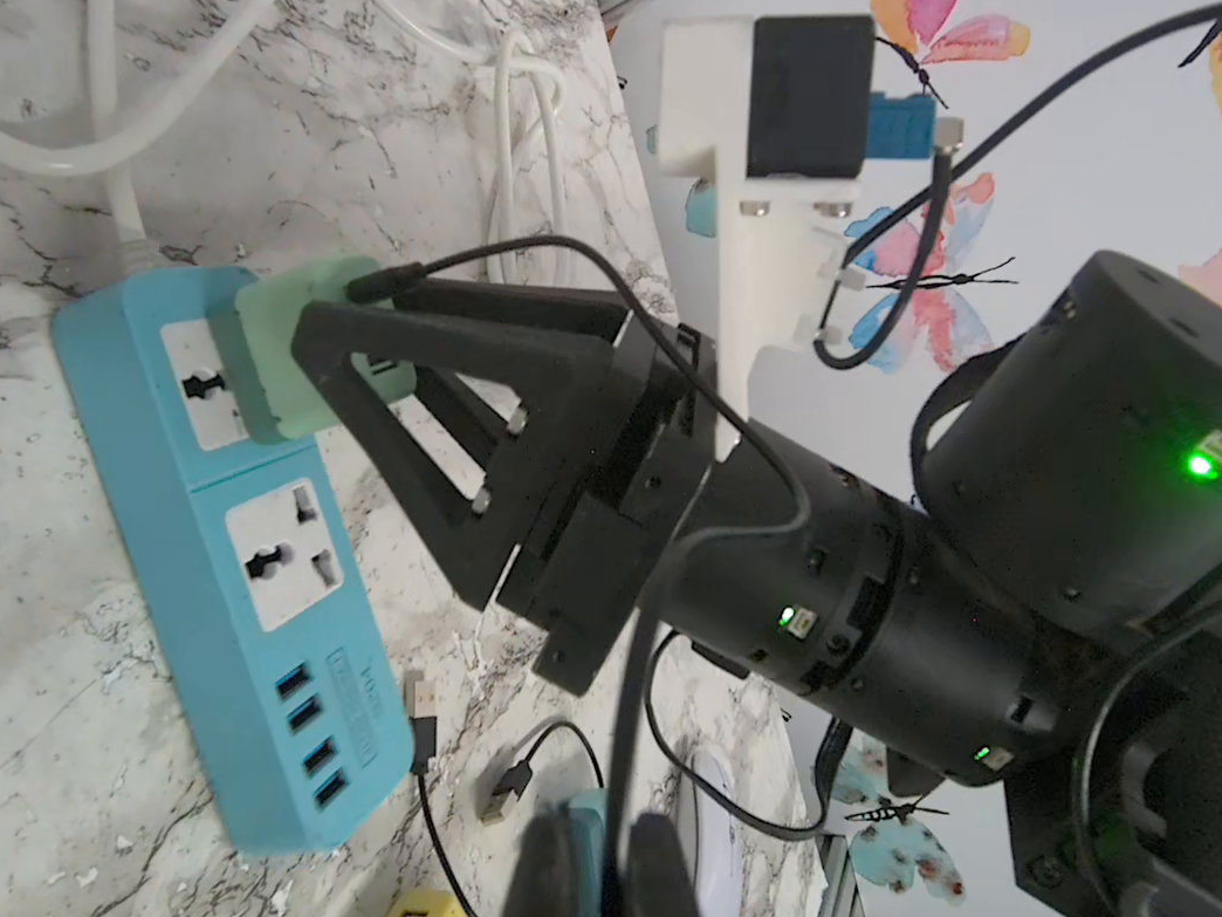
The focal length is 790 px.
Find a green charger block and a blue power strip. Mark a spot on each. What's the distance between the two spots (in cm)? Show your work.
Green charger block: at (281, 404), depth ≈ 21.2 cm
Blue power strip: at (227, 512), depth ≈ 21.4 cm
Offset across the image ≈ 3.2 cm
Depth offset = 21.4 − 21.2 = 0.2 cm
Distance = √(offset across the image² + depth offset²) = √(3.2² + 0.2²) = 3.2 cm
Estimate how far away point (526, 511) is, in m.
0.165
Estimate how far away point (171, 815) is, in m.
0.218
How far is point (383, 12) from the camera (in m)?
0.375
